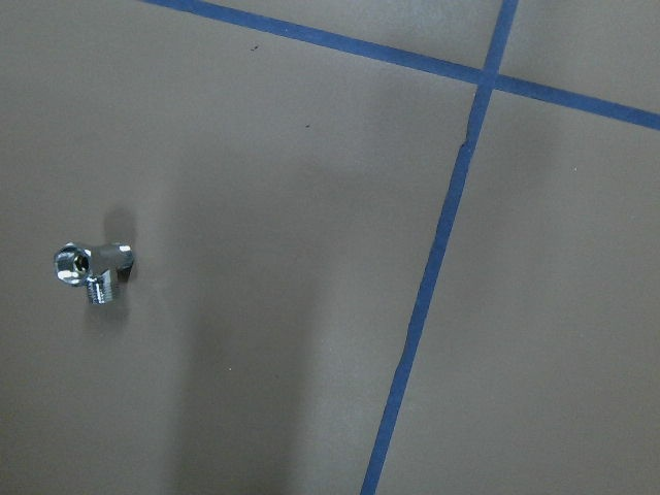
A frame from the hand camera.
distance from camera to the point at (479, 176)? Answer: 32.3 centimeters
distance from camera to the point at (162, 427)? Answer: 34.8 centimeters
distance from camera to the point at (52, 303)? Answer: 35.0 centimeters
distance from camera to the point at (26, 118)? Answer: 34.4 centimeters
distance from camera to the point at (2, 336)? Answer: 35.3 centimeters
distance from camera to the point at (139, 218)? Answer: 34.2 centimeters
